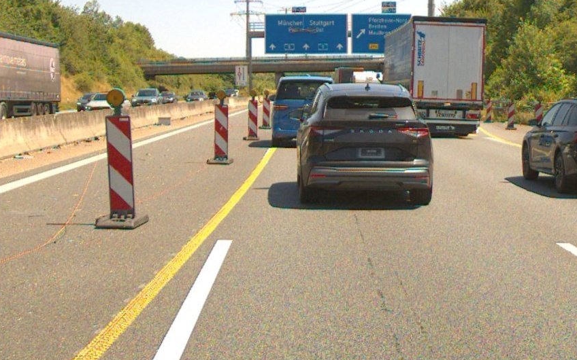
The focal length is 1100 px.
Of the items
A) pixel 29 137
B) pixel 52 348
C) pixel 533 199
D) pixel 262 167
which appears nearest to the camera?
pixel 52 348

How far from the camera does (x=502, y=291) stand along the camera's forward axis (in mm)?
8516

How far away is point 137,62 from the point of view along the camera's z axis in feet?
41.2

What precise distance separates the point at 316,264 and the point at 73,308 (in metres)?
2.68

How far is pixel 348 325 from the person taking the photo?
7.35m

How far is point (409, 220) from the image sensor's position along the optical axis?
13.2 metres

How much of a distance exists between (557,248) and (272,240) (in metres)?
2.91

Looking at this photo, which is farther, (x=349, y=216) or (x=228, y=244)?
(x=349, y=216)

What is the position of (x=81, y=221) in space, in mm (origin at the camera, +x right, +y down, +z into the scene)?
(-2361, 451, 12886)

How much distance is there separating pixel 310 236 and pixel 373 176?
2.39 m

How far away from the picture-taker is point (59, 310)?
7.93 metres

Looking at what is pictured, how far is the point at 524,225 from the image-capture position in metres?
12.8

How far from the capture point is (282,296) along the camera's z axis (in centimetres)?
828

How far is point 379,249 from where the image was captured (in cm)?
1083

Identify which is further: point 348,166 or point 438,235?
point 348,166

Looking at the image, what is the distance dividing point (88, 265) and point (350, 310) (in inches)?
115

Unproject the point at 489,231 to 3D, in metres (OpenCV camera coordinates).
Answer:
(2.22, 0.55, 12.10)

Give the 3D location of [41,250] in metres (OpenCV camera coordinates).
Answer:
(-2.32, 0.63, 10.66)

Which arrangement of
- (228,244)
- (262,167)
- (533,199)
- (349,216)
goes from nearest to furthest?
1. (228,244)
2. (349,216)
3. (533,199)
4. (262,167)

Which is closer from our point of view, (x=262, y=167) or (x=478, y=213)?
(x=478, y=213)

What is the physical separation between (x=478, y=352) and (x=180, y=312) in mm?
2192

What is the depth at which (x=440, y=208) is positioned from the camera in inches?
576

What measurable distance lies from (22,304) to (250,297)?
164cm
